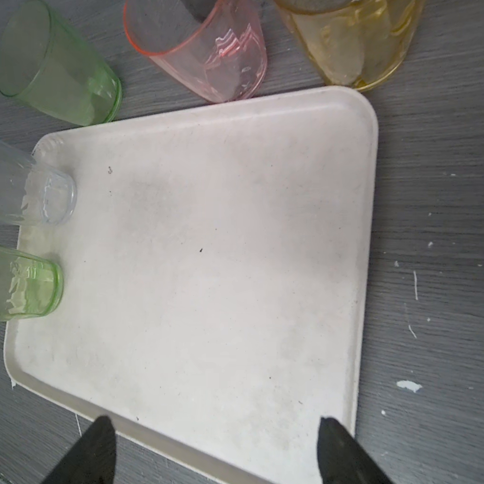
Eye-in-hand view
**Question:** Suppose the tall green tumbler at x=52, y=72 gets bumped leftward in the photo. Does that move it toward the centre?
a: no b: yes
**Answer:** a

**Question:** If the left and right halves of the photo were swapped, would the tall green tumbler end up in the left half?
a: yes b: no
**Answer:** b

